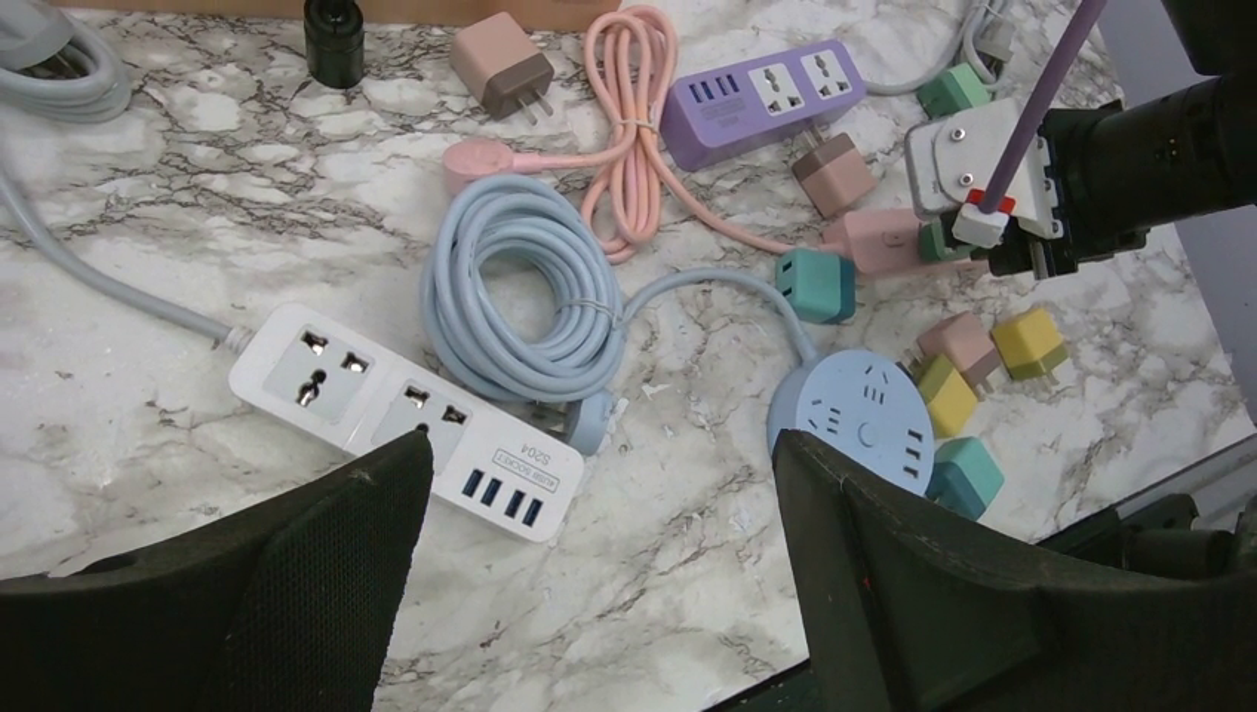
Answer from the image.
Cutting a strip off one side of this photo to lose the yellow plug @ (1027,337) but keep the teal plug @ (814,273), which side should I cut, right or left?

right

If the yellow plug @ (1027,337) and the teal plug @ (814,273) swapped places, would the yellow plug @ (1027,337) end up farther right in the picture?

no

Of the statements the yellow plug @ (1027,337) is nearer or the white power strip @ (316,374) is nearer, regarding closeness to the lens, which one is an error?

the yellow plug is nearer

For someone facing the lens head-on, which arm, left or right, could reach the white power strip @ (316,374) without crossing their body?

right

